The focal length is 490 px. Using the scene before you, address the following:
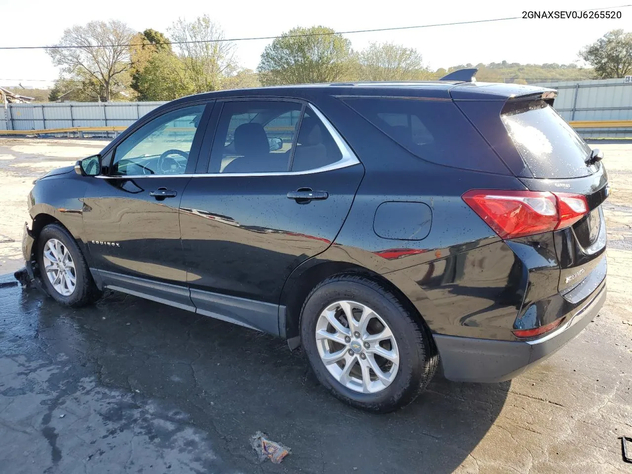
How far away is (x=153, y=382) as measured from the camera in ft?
10.7

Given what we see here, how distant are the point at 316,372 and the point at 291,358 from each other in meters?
0.55

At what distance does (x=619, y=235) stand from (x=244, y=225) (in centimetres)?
582

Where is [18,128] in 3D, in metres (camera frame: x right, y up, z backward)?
(-23.94, 8.72, -39.50)

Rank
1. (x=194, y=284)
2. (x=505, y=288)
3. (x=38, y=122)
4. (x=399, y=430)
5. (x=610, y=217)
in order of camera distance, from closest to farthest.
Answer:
(x=505, y=288), (x=399, y=430), (x=194, y=284), (x=610, y=217), (x=38, y=122)

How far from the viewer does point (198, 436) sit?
2715mm

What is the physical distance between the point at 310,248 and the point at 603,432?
6.28ft

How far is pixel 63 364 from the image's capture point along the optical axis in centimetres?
351

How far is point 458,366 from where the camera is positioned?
254 cm

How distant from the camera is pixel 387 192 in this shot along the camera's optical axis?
259 centimetres

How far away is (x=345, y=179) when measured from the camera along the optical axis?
9.04ft

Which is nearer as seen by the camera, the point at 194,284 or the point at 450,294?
the point at 450,294

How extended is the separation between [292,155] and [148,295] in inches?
68.6

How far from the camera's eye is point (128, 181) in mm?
3816

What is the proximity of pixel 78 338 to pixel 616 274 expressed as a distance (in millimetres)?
5270

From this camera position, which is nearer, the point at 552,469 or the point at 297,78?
the point at 552,469

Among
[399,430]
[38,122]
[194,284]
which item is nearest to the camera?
[399,430]

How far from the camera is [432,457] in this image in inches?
99.7

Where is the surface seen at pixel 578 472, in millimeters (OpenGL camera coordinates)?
(1294, -1160, -2416)

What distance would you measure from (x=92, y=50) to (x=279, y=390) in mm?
54024

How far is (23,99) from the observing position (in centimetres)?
7119

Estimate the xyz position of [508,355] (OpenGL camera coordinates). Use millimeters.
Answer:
(943, -580, -2406)
